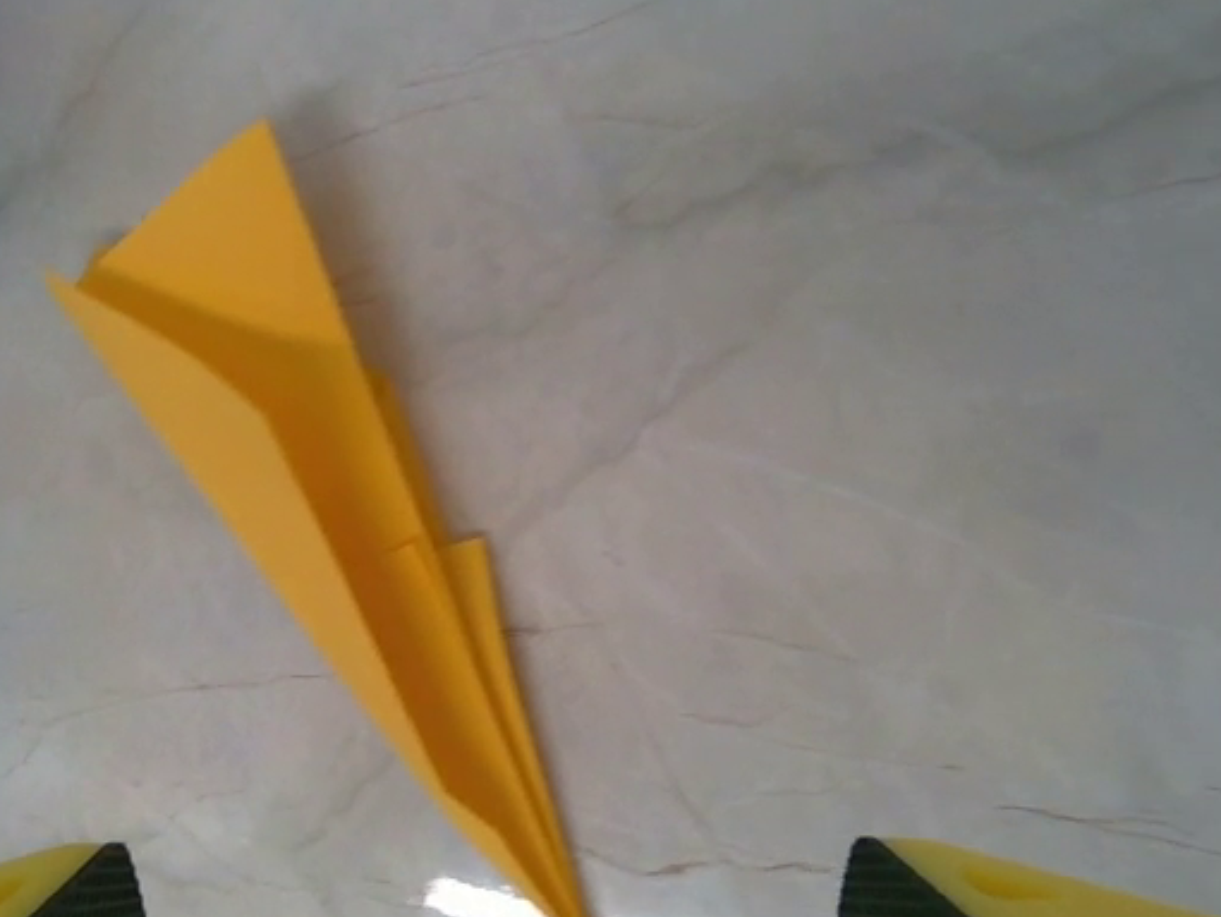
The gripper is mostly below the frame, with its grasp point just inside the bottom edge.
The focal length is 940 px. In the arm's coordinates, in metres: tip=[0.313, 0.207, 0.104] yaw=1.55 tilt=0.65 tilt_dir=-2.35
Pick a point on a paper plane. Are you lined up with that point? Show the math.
Paper plane: pixel (211, 314)
Spot straight below the gripper: (731, 707)
Gap right in the picture ≈ -0.114 m
Gap up in the picture ≈ 0.083 m
Picture right, in the arm's axes = (cos(yaw), sin(yaw)) = (cos(1.55), sin(1.55)) = (0.021, 1.000)
Picture up, in the arm's axes = (-sin(yaw), cos(yaw)) = (-1.000, 0.021)
Move = gap right * picture right + gap up * picture up = -0.114 * (0.021, 1.000) + 0.083 * (-1.000, 0.021) = (-0.085, -0.112) m
Target = tip + move = (0.313, 0.207) + (-0.085, -0.112) = (0.228, 0.095) m
Length of the move = sqrt((-0.085)^2 + (-0.112)^2) = 0.141 m
Lined up (within 0.02 m)? 0.141 >= 0.02, so no
